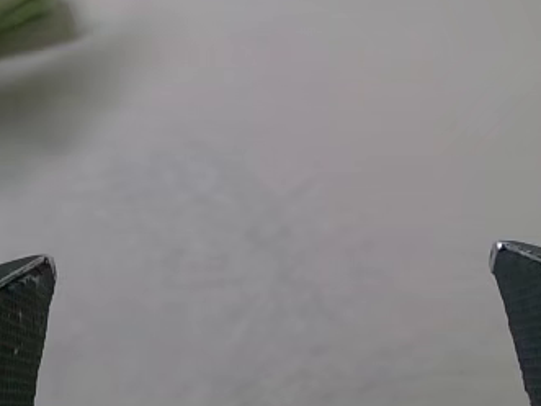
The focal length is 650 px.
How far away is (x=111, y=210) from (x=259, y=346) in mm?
92

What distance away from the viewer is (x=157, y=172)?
0.922 ft

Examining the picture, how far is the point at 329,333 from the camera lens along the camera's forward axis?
0.212 metres

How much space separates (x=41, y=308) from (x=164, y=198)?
172 mm

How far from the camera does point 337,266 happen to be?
0.233m

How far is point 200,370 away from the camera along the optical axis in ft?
0.670

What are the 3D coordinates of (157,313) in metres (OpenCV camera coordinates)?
(-0.039, 0.038, 0.222)

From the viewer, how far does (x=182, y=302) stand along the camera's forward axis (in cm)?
22.5

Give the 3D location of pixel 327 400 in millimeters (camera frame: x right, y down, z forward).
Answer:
(17, 59, 193)

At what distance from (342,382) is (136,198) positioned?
0.119 metres

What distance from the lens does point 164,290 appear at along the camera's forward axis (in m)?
0.229

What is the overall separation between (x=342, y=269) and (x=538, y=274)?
14.1 centimetres

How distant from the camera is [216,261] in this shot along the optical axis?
0.780ft

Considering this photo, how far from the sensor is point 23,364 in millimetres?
84

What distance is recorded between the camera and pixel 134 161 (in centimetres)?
28.9

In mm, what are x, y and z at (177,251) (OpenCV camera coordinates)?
(-35, 18, 243)
